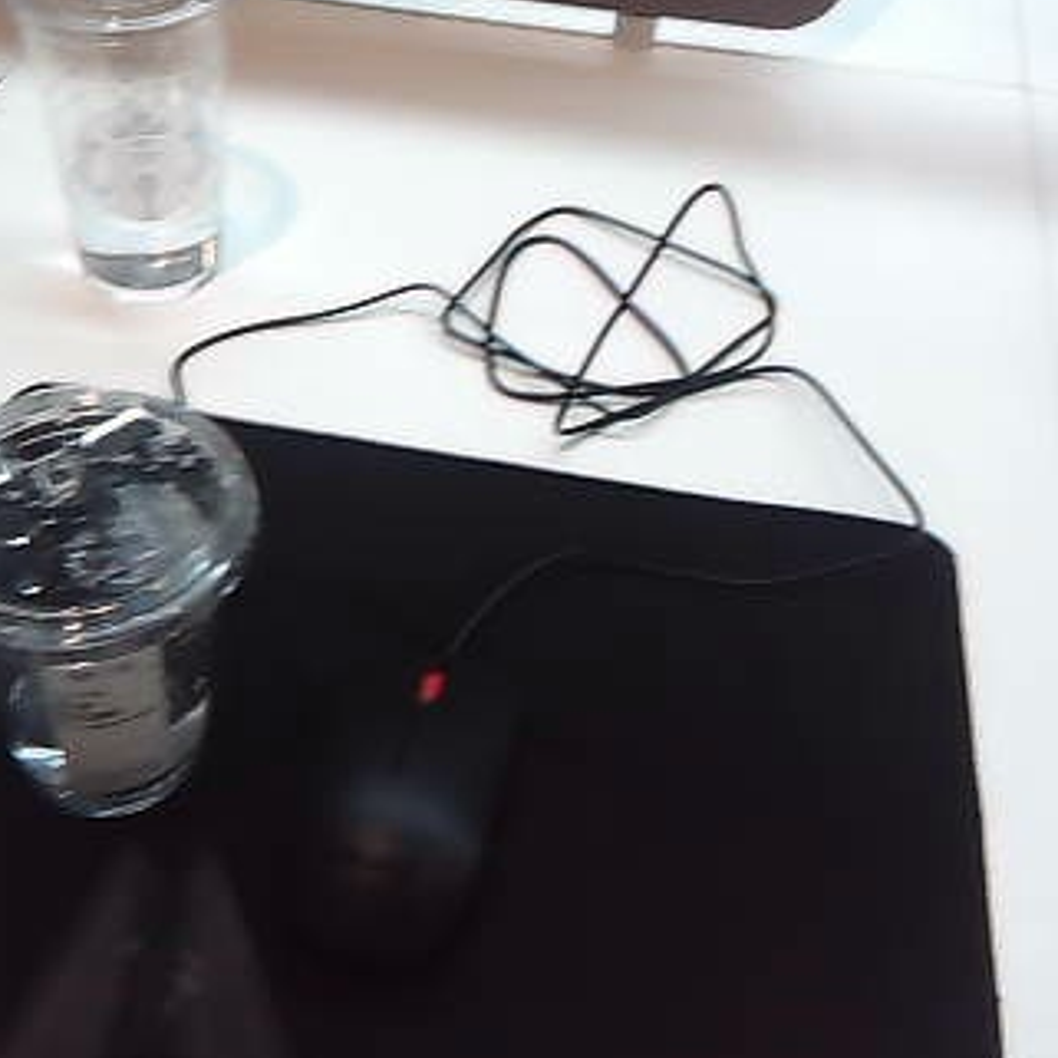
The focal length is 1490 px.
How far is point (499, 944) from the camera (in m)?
0.43
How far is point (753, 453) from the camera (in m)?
0.58
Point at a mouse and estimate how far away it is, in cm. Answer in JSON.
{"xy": [410, 802], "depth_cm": 43.0}
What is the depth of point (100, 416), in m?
0.43
